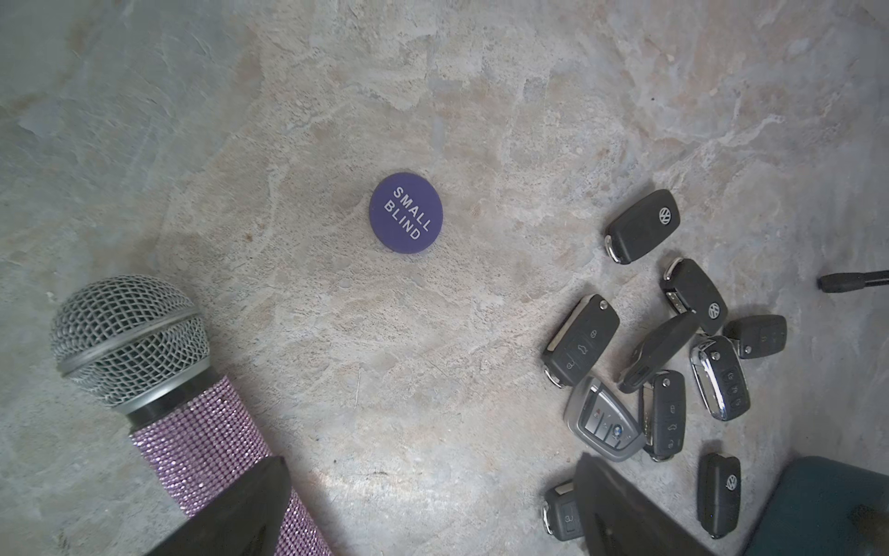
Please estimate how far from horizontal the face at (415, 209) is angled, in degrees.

1

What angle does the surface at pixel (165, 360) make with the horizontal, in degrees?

38

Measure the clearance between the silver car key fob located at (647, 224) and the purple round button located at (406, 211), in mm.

127

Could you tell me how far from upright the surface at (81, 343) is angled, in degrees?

75

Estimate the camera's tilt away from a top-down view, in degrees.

18

